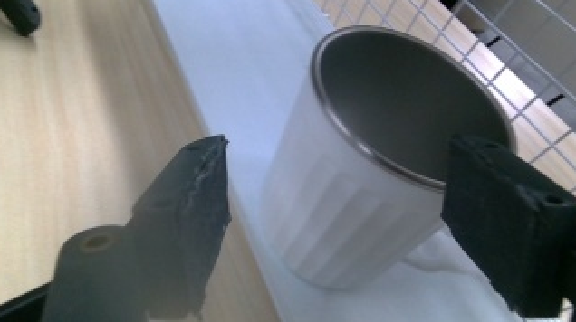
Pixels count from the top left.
What's the grasp width for the ribbed metal cup? I need it in meters. No need to be exact.
Answer: 0.07
Distance of the ribbed metal cup from the lens? I need it in meters. No need to be exact.
Answer: 0.13
Need to know how long the ribbed metal cup is before moving on. I need it in meters. No need to be exact.
Answer: 0.12
